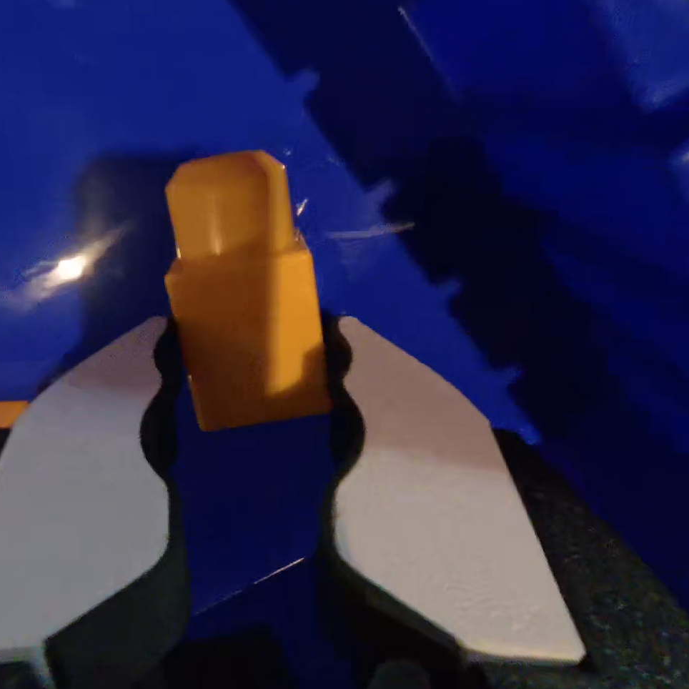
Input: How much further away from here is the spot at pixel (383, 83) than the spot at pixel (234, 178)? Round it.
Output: 3 cm
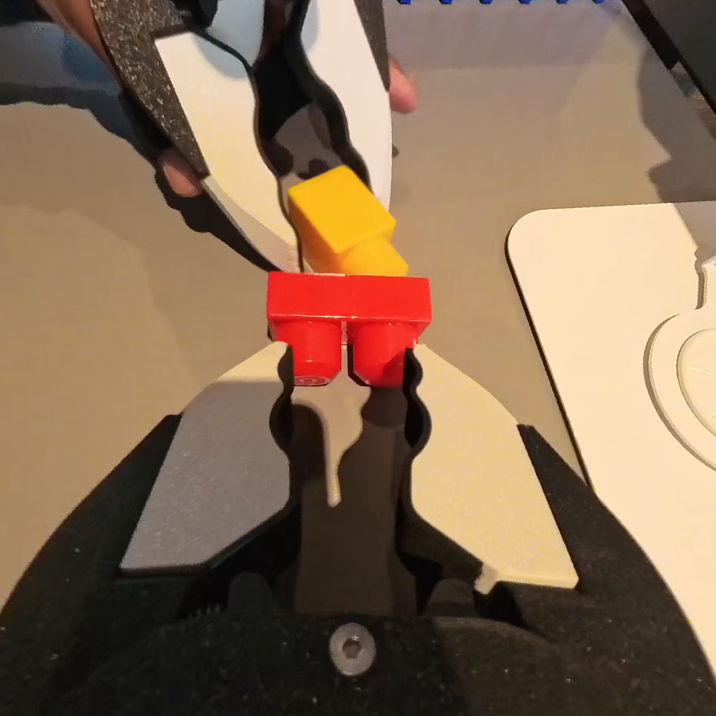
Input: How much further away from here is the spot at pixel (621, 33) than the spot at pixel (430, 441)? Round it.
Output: 22 cm
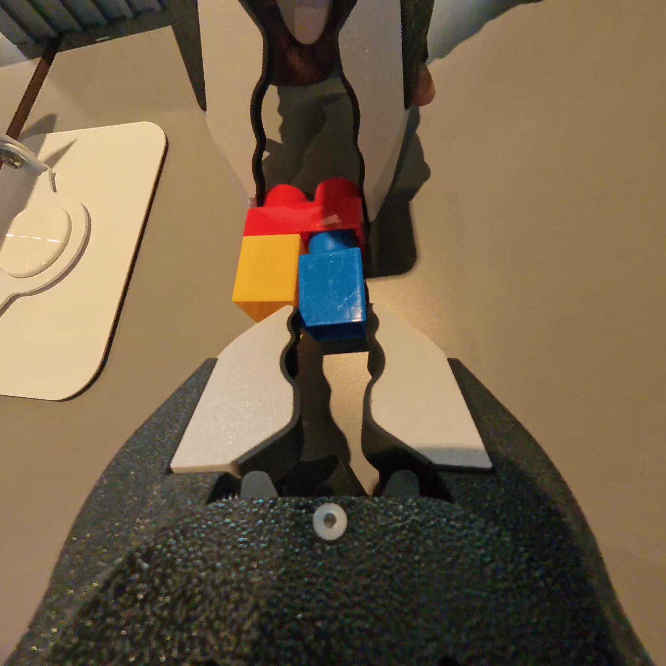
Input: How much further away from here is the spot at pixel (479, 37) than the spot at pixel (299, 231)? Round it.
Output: 5 cm
